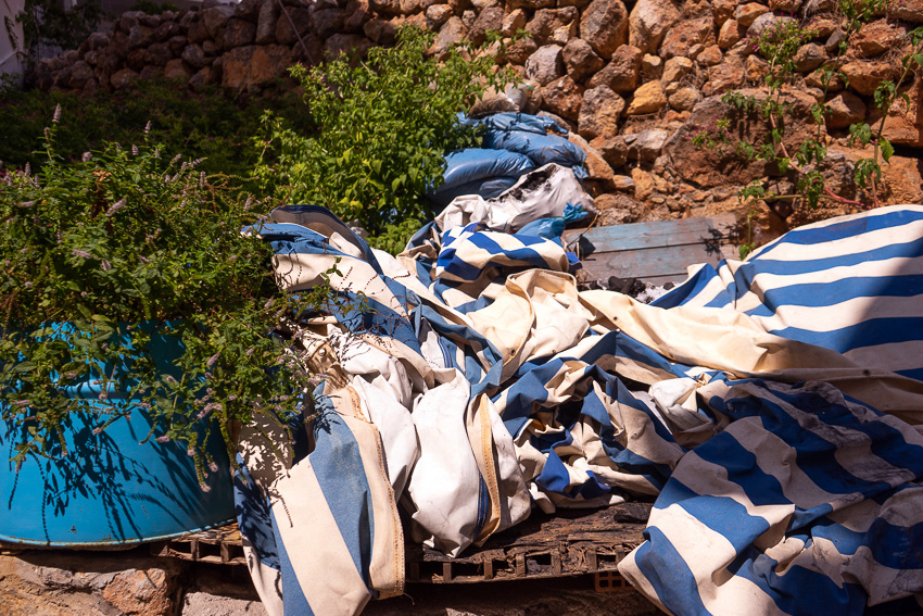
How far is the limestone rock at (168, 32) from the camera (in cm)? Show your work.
Endpoints: (154, 37), (179, 24)
Physical size ~ 28.1 cm
Size in pixels = sqrt((179 - 154)**2 + (37 - 24)**2) = 28 px
Focal length ~ 600 px
Distance from the camera = focal length * physical size / size in pixels = 600 * 28.1 / 28 = 602.1 cm
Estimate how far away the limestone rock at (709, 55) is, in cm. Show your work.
Endpoints: (695, 58), (722, 58)
Physical size ~ 16.5 cm
Size in pixels = 722 - 695 = 27 px
Distance from the camera = focal length * physical size / size in pixels = 600 * 16.5 / 27 = 366.7 cm
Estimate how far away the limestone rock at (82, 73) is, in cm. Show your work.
Endpoints: (81, 60), (81, 89)
Physical size ~ 30.7 cm
Size in pixels = 89 - 60 = 29 px
Distance from the camera = focal length * physical size / size in pixels = 600 * 30.7 / 29 = 635.2 cm
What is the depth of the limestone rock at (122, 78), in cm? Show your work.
Endpoints: (110, 82), (138, 73)
Physical size ~ 29.5 cm
Size in pixels = sqrt((138 - 110)**2 + (82 - 73)**2) = 29 px
Distance from the camera = focal length * physical size / size in pixels = 600 * 29.5 / 29 = 610.3 cm
